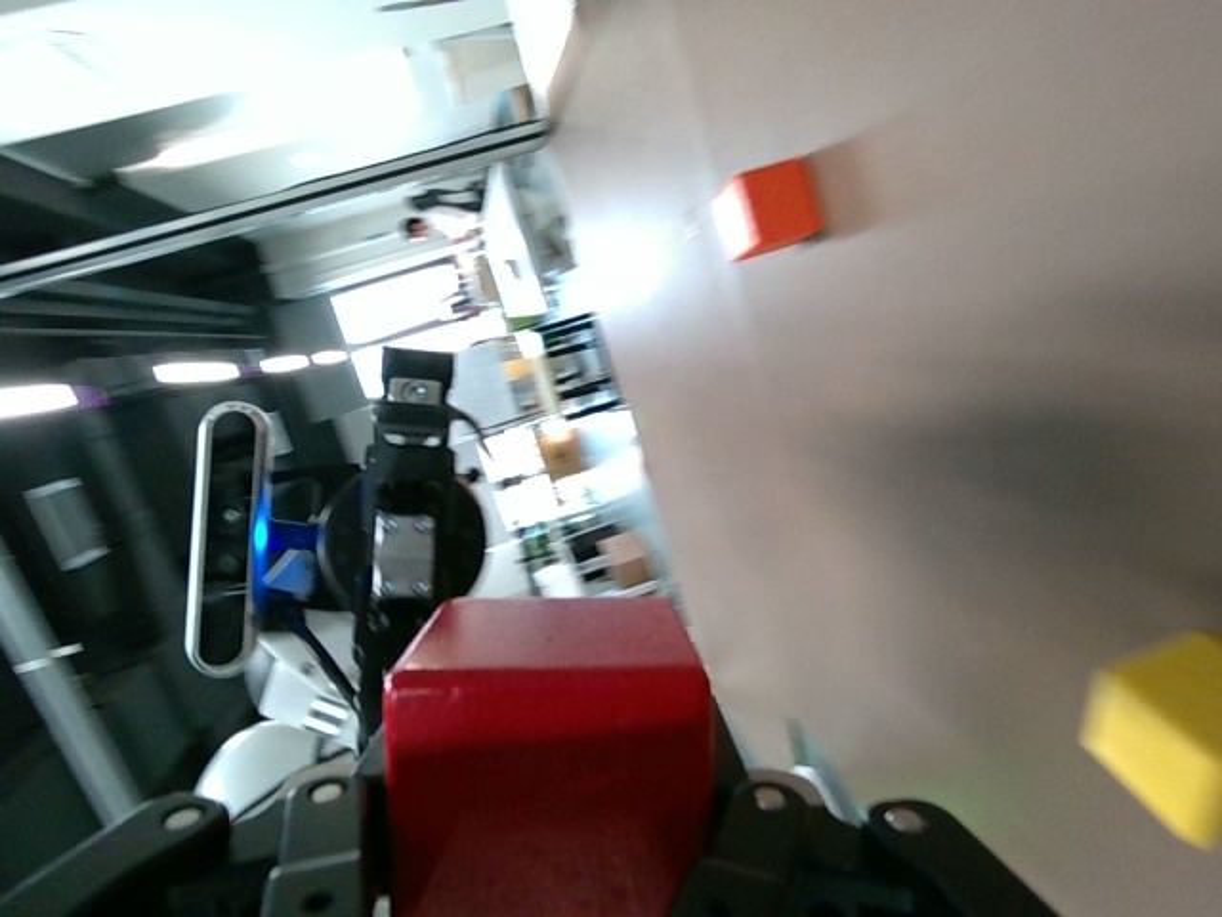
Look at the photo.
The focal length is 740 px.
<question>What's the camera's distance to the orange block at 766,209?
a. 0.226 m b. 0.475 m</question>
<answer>b</answer>
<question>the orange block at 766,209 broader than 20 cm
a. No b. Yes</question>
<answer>a</answer>
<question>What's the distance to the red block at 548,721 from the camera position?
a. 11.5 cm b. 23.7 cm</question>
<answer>a</answer>
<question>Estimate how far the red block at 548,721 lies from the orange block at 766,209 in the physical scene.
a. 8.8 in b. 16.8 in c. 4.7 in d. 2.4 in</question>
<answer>b</answer>
